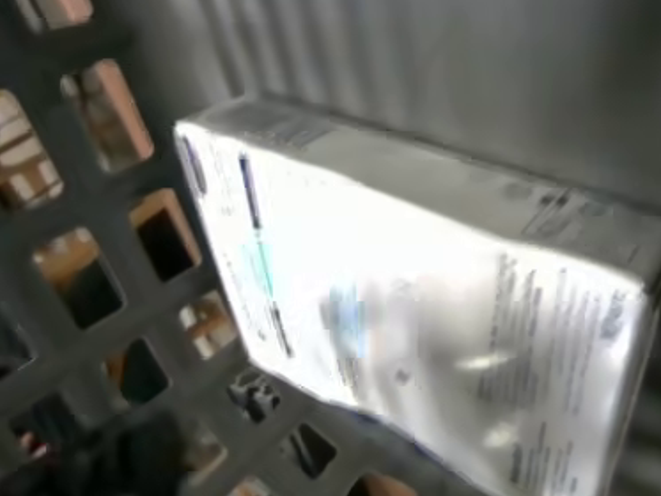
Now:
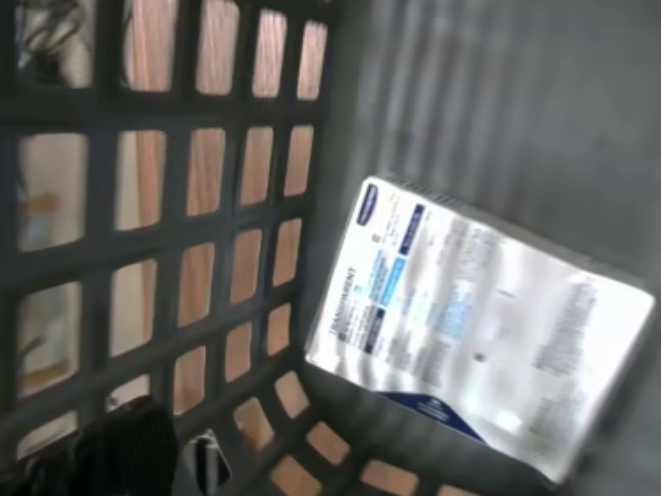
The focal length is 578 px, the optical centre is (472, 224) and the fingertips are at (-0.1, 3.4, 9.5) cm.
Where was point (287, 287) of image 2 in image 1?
[198, 275]
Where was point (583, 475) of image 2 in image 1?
out of view
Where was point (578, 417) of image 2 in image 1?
[570, 469]
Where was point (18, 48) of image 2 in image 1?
out of view
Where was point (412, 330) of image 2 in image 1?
[314, 334]
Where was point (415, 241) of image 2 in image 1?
[262, 211]
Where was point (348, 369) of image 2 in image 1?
[286, 373]
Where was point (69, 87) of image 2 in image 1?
out of view
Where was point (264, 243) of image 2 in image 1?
[102, 239]
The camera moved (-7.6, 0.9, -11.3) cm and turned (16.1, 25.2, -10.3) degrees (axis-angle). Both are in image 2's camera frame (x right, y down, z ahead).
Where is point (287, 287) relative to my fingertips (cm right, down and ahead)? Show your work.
Same point in image 1: (198, 275)
Lens distortion: small
Corrected for the turn = (198, 275) rotated by (-16.1, -25.2, 10.3) degrees = (-301, 403)
Parallax in x = -301 - 287 = -588 px
Pixels from centre = -301 - 472 = -773 px
Depth = (focal length · move right - pixels from centre · move ahead) / parallax = (578 · (-7.6) - (-773) · (-11.3)) / (-588) = (-4392.8 - 8734.9) / (-588) = -13127.7 / (-588) = 22.3 cm
Right of the camera = (x - centre x) · depth / focal length = (287 - 472) · 22.3 / 578 = -7.1 cm
Down from the camera = (y - centre y) · depth / focal length = (287 - 224) · 22.3 / 578 = 2.4 cm
Offset = (right, down, depth) - fingertips = (-7.1, 2.4, 22.3) - (-0.1, 3.4, 9.5) = (-7.0, -1.0, 12.8) cm
Is that point where the fingertips would close? no
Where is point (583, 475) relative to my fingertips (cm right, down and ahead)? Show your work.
Same point in image 1: out of view, so can't triangulate
Depth ≈ 23.2 cm
Right of the camera = (x - centre x) · depth / focal length = (583 - 472) · 23.2 / 578 = 4.5 cm
Down from the camera = (y - centre y) · depth / focal length = (475 - 224) · 23.2 / 578 = 10.1 cm
Offset = (right, down, depth) - fingertips = (4.5, 10.1, 23.2) - (-0.1, 3.4, 9.5) = (4.6, 6.7, 13.7) cm
Is that point where the fingertips would close? no
